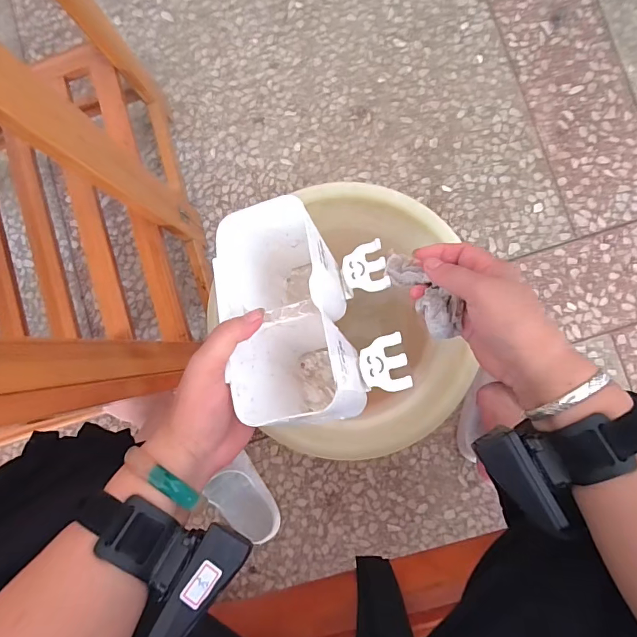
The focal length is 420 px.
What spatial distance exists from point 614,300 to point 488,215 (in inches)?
10.65

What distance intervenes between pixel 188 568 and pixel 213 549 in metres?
0.017

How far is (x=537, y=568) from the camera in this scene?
12.29 inches

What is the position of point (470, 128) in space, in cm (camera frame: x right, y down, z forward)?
(28.5, -35.7, 79.5)

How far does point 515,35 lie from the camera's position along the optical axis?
794 millimetres

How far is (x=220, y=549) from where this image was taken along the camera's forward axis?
0.269 m

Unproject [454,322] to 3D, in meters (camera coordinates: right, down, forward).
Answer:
(0.110, 0.003, 0.344)

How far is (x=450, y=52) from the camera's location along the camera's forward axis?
0.804 meters

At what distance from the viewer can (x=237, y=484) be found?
30.41 inches

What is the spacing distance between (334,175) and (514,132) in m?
0.342

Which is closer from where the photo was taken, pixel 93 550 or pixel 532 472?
pixel 93 550

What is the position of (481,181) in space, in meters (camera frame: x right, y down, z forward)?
(0.303, -0.255, 0.787)

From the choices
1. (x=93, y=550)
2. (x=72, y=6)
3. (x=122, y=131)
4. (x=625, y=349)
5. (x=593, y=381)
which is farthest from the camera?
(x=625, y=349)

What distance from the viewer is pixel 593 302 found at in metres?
0.761

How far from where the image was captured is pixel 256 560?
77.7cm

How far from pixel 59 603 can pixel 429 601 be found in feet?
1.291

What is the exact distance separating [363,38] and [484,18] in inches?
9.04

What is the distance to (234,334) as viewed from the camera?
287 mm

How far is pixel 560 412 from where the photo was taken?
26.7 centimetres

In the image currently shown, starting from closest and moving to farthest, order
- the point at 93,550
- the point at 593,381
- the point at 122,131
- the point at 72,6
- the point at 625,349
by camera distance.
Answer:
the point at 93,550, the point at 593,381, the point at 72,6, the point at 122,131, the point at 625,349

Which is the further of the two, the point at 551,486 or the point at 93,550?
the point at 551,486

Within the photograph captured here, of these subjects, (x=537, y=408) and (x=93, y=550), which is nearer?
(x=93, y=550)

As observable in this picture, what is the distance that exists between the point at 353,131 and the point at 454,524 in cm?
74.9
